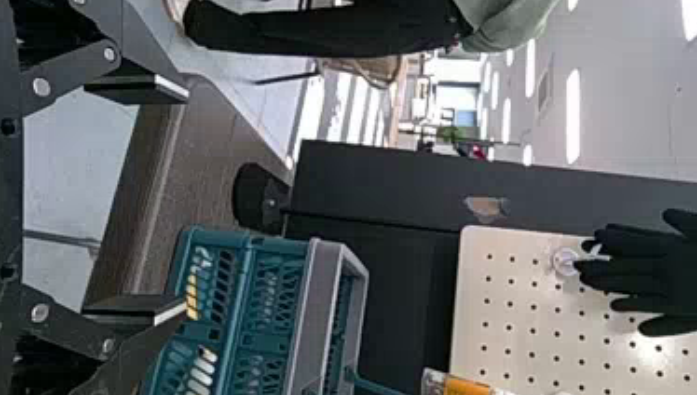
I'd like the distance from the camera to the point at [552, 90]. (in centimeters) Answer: 401.4
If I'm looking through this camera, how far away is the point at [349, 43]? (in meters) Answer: 1.251
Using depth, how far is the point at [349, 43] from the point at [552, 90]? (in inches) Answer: 138.1
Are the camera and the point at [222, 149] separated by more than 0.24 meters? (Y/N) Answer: Y.
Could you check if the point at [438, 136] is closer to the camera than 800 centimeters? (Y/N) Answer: Y.
